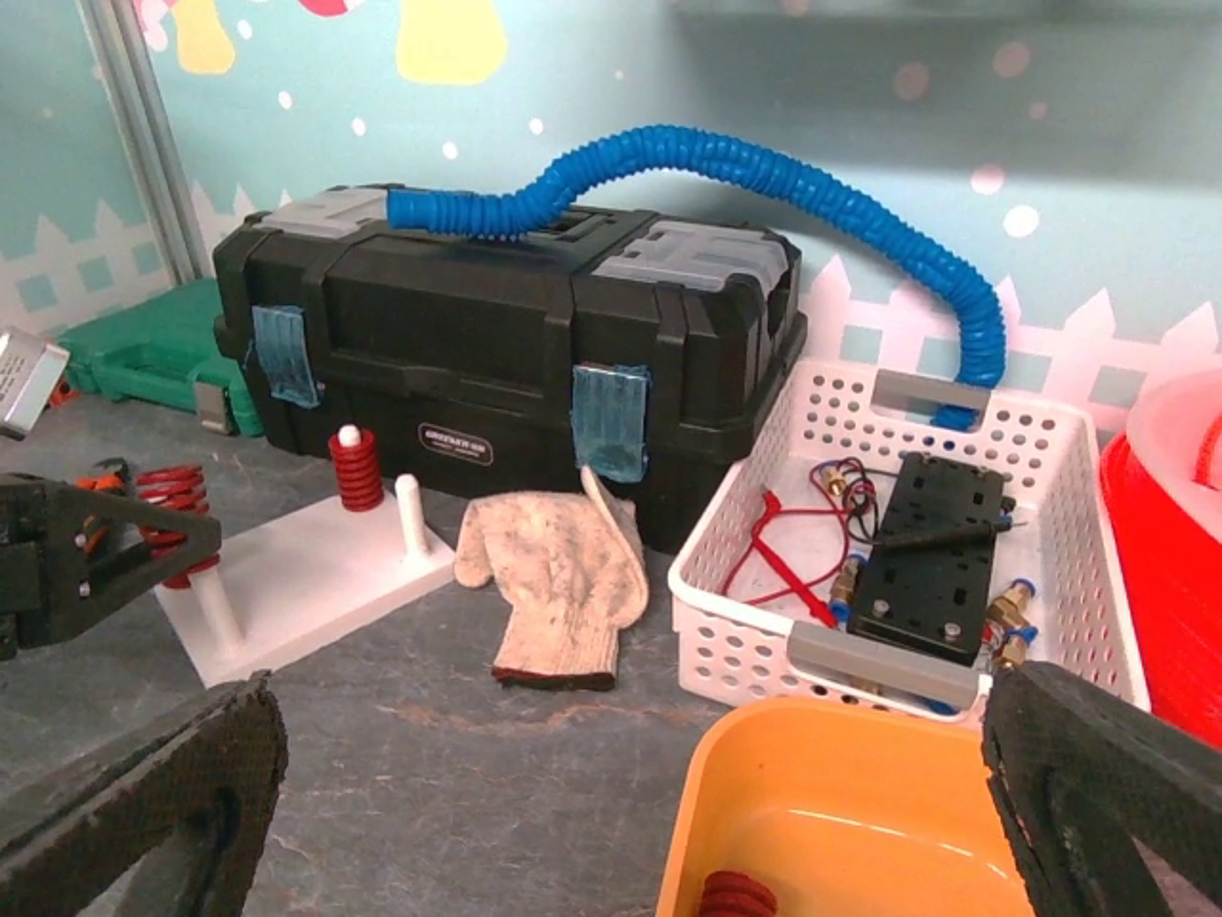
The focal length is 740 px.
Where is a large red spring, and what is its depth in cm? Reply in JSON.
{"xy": [354, 449], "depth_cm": 49.1}
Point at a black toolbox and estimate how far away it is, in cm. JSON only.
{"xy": [617, 342], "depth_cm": 41.8}
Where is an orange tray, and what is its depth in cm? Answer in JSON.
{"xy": [854, 810], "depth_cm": 33.2}
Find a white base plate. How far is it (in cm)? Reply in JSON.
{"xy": [316, 574], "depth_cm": 46.2}
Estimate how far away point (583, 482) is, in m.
0.44
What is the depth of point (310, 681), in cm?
40.8
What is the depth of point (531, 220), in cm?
48.3
